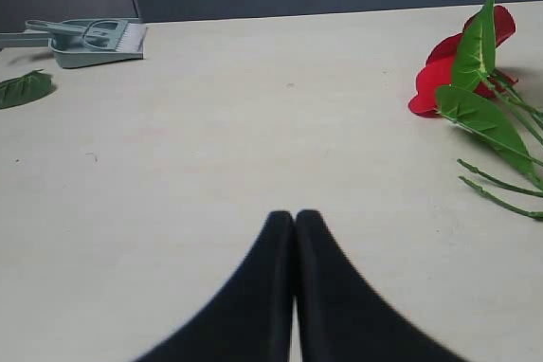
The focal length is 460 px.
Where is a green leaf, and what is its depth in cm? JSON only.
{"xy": [27, 88], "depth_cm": 50.1}
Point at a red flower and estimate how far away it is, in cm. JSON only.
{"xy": [434, 76], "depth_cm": 44.0}
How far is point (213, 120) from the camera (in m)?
0.454
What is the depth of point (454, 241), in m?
0.317
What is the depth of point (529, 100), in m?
0.455
